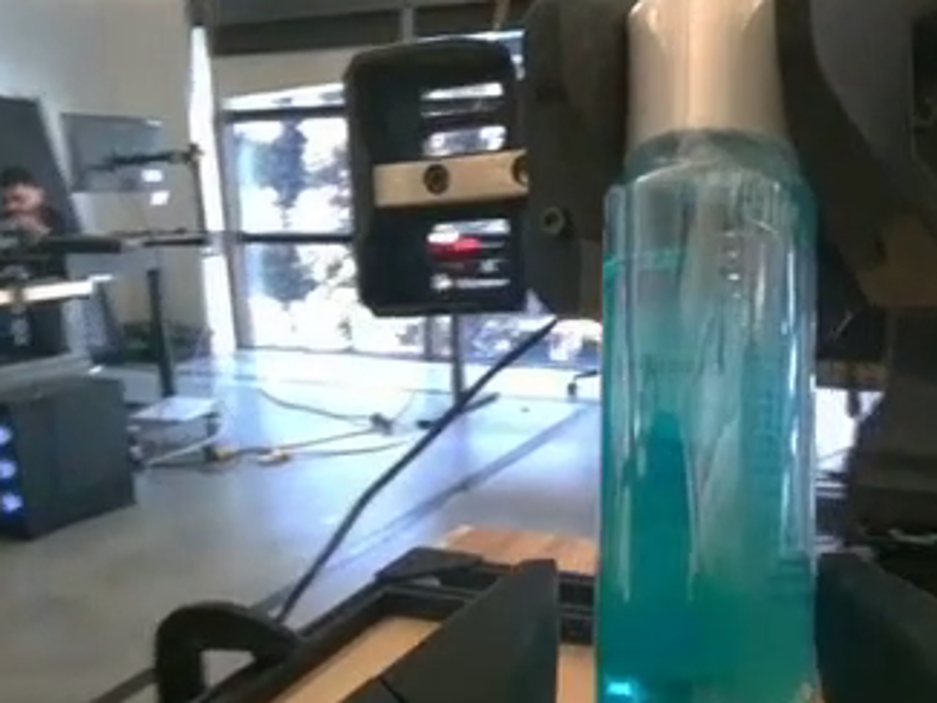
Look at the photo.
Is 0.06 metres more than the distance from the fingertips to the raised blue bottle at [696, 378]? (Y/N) Y
